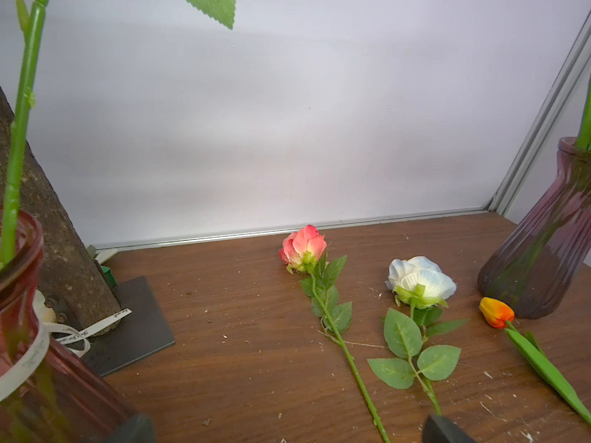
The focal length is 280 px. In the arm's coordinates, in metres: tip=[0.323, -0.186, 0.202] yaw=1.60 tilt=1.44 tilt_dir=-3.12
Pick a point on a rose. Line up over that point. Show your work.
Rose: pixel (422, 286)
Spot straight below the gripper: below the picture
Offset right in the picture ≈ 0.199 m
Offset up in the picture ≈ 0.252 m
Picture right, in the arm's axes = (cos(yaw), sin(yaw)) = (cos(1.60), sin(1.60)) = (-0.029, 1.000)
Picture up, in the arm's axes = (-sin(yaw), cos(yaw)) = (-1.000, -0.029)
Move = offset right × picture right + offset up × picture up = 0.199 × (-0.029, 1.000) + 0.252 × (-1.000, -0.029) = (-0.258, 0.192) m
Target = tip + move = (0.323, -0.186) + (-0.258, 0.192) = (0.065, 0.006) m
Length of the move = √((-0.258)² + 0.192²) = 0.322 m
Already lined up (within 0.02 m)? 0.322 ≥ 0.02, so no
